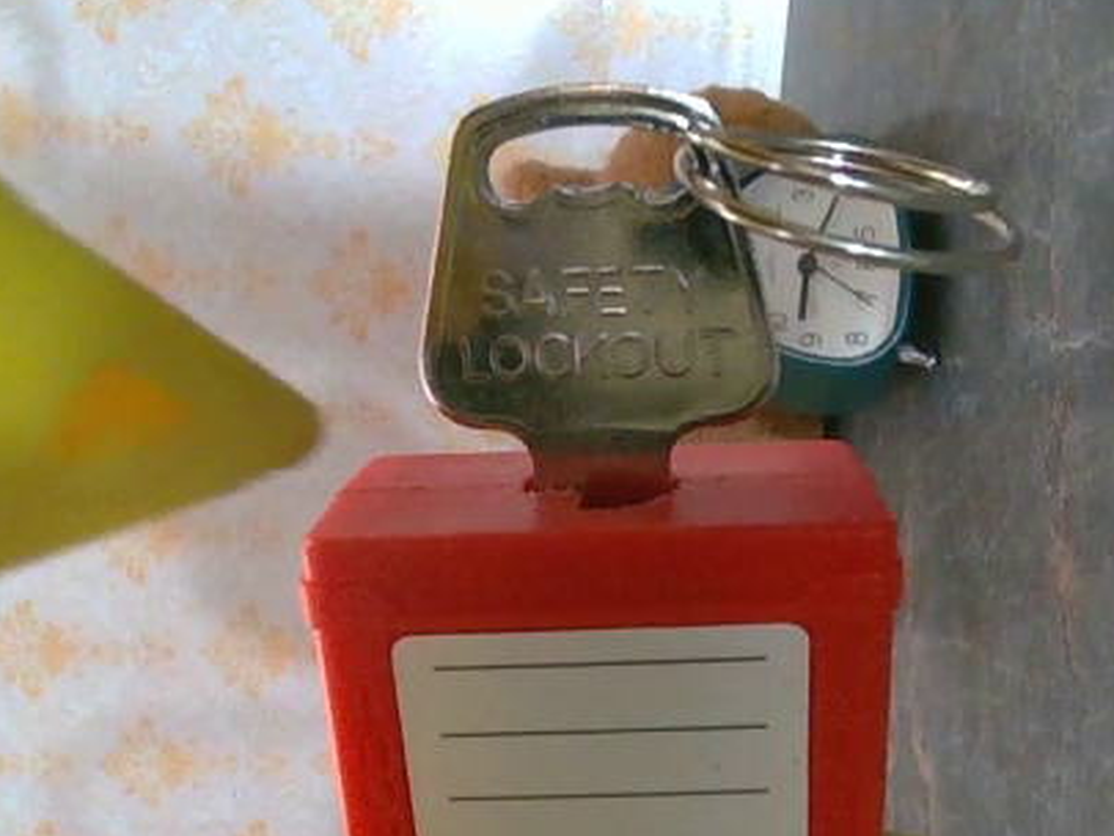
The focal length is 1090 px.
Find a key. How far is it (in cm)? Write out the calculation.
Pixel: (592, 317)
Edges: (430, 295), (760, 295)
Size in the image = 760 - 430 = 330 px
Actual size ~ 2.3 cm
Depth = focal length * actual size / size in the image = 1090 * 2.3 / 330 = 7.6 cm
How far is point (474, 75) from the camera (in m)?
0.56
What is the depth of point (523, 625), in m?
0.07
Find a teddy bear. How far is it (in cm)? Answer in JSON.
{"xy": [752, 105], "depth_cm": 44.0}
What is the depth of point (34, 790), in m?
0.64
